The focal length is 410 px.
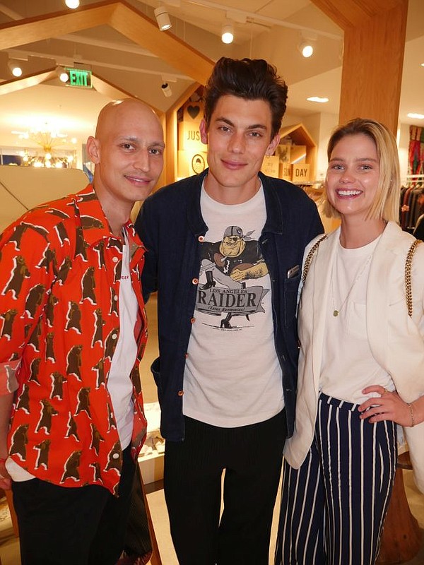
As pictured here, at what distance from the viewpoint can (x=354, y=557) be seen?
143 cm

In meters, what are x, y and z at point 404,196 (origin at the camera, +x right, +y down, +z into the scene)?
(3.04, -1.35, 6.45)

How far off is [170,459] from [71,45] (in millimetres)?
8241

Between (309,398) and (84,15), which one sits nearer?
(309,398)

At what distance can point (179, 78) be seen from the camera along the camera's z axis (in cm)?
837

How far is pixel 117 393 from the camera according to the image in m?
1.30

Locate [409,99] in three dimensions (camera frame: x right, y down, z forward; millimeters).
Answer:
(3221, -2991, 6668)

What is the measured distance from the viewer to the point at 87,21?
5.12 m

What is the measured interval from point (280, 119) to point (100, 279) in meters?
1.02

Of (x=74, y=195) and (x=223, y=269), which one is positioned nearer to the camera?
(x=74, y=195)

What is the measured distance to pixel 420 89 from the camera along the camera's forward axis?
6109 mm

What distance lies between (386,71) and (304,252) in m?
1.68

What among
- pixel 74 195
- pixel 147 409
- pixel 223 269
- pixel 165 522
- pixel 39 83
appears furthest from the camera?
pixel 39 83

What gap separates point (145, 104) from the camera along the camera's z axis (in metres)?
1.37

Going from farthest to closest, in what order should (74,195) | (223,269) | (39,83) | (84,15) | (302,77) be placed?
(39,83) → (302,77) → (84,15) → (223,269) → (74,195)

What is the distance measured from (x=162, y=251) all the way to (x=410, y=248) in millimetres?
922

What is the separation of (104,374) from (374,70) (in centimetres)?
261

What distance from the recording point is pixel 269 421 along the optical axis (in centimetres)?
163

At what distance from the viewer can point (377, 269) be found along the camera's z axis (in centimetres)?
139

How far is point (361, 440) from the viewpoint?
4.62 feet

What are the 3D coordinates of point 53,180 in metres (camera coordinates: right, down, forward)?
(-0.93, -0.60, 2.39)

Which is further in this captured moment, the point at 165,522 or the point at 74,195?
the point at 165,522

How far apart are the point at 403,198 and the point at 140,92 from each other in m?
5.73
